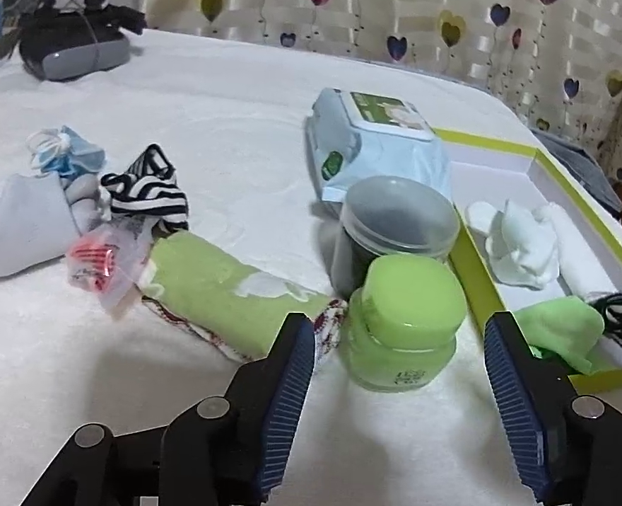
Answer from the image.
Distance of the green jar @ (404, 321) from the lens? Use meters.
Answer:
0.187 m
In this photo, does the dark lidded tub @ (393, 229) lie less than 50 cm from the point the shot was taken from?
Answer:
Yes
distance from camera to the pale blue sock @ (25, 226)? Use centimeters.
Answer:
21.2 cm
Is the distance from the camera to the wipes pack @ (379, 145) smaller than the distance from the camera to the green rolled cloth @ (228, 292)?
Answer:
No
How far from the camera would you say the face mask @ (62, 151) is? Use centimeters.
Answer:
23.9 cm
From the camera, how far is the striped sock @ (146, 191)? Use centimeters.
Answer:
24.2 cm
